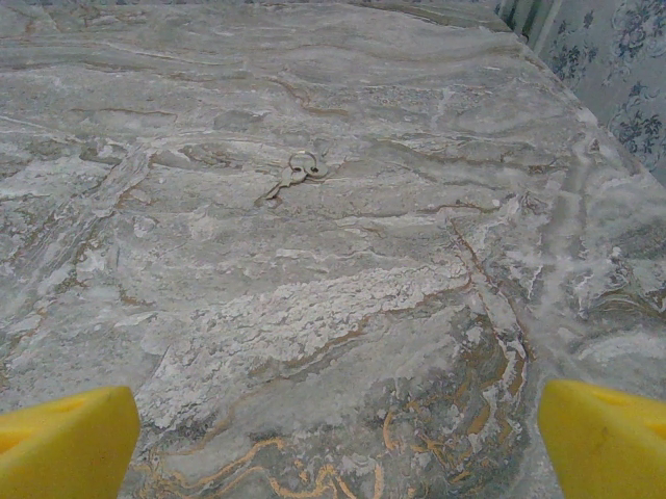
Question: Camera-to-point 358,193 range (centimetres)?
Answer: About 22.2cm.

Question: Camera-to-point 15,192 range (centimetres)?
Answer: About 21.0cm.

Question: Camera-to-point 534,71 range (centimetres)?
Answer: About 32.2cm.

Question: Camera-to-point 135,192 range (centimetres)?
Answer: About 21.5cm.

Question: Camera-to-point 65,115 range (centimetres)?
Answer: About 25.4cm.

